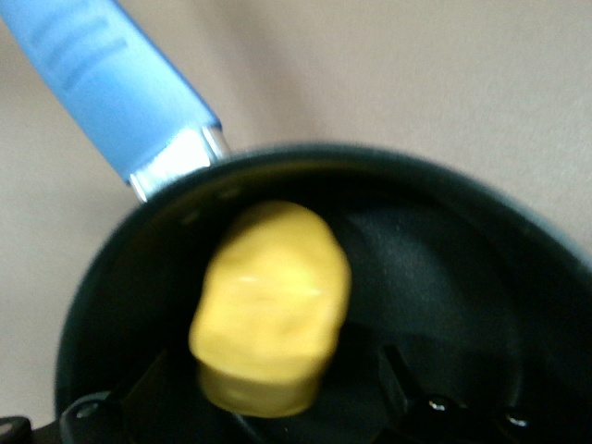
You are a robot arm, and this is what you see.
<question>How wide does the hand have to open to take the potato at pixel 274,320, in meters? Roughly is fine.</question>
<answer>Probably around 0.05 meters.</answer>
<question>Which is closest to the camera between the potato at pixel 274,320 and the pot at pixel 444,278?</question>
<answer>It's the potato.</answer>
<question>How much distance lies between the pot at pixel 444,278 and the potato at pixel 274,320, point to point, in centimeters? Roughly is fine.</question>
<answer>Estimated: 8 centimeters.</answer>
